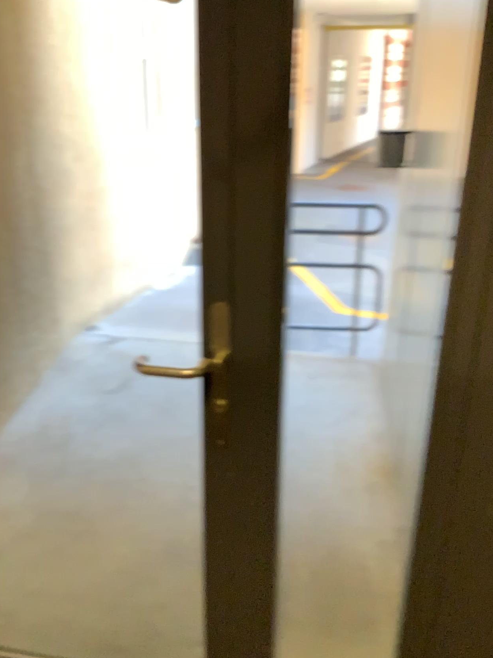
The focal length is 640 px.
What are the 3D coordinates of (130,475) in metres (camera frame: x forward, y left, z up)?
(2.61, 0.47, -0.59)

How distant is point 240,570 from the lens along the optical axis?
130 centimetres

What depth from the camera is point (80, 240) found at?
3.82m

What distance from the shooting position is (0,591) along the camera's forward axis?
203 centimetres

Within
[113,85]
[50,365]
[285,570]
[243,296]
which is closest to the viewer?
[243,296]

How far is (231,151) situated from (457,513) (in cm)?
75

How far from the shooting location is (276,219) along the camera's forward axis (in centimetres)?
103

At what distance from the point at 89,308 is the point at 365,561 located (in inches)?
94.0

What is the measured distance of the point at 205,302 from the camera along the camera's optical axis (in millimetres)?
1107

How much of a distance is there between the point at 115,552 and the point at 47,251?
1.94 meters

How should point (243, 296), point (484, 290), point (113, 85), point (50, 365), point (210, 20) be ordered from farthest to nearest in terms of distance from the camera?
point (50, 365)
point (113, 85)
point (243, 296)
point (484, 290)
point (210, 20)

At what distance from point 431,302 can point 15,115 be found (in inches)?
89.5

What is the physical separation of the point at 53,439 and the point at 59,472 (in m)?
0.27

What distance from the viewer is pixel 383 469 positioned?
2653 millimetres

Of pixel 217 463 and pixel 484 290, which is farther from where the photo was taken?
pixel 217 463

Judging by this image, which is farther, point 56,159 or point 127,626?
point 56,159

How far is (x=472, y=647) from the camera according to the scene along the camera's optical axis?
1264mm

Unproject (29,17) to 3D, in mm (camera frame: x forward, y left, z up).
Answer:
(3350, 1130, 1625)

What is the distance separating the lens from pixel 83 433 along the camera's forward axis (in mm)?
2906

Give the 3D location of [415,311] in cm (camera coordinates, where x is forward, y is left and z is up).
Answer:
(199, -53, 5)

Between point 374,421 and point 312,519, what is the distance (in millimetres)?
596

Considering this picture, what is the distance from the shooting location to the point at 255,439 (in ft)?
3.94

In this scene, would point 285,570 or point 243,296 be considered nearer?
point 243,296
